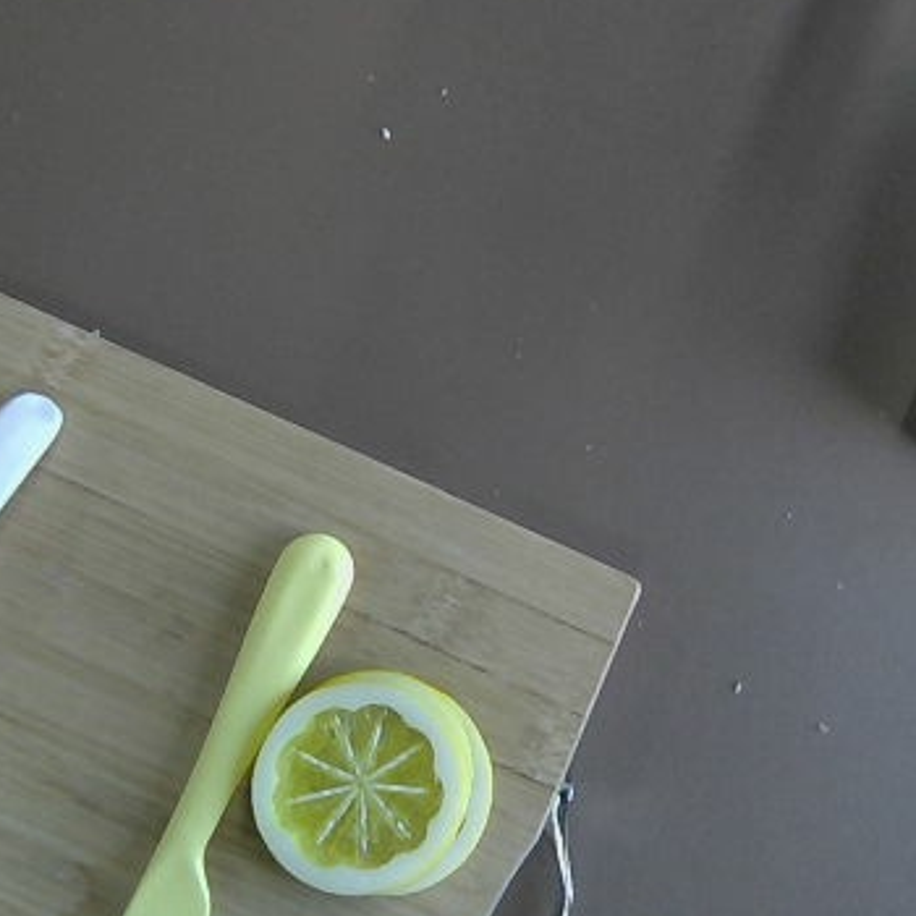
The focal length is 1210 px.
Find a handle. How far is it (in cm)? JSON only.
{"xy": [307, 587], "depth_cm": 34.1}
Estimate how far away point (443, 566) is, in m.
0.364
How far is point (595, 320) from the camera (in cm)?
40.1
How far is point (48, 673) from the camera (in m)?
0.350
